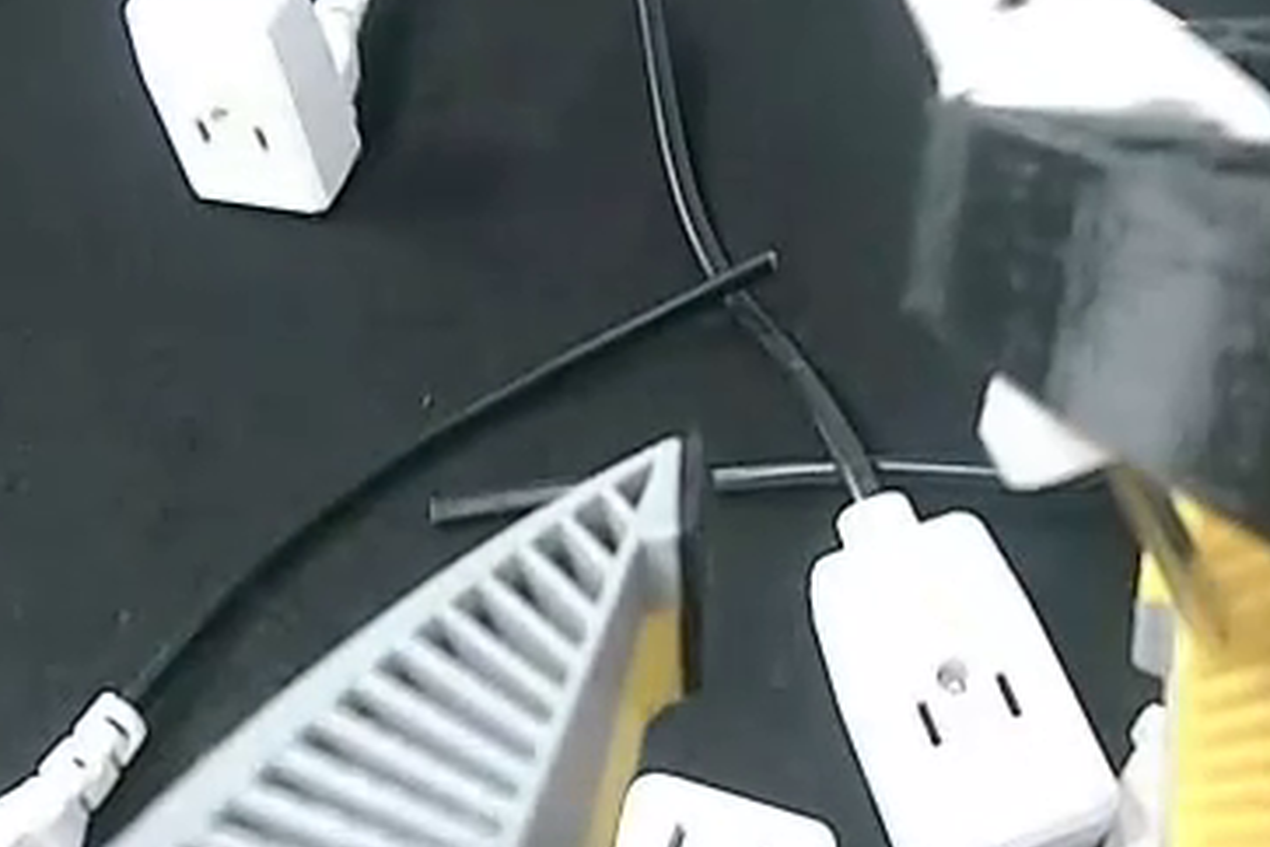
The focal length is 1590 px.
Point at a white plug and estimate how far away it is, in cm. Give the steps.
Pixel: (967, 726)
Endpoints: (846, 729), (1050, 645)
Size in the image = sqrt((1050 - 846)^2 + (729 - 645)^2) = 221 px
Physical size ≈ 3.3 cm
Depth = focal length * physical size / size in the image = 1590 * 3.3 / 221 = 23.7 cm
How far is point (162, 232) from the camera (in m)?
0.32
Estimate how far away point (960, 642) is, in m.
0.24
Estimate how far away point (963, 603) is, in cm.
24.2
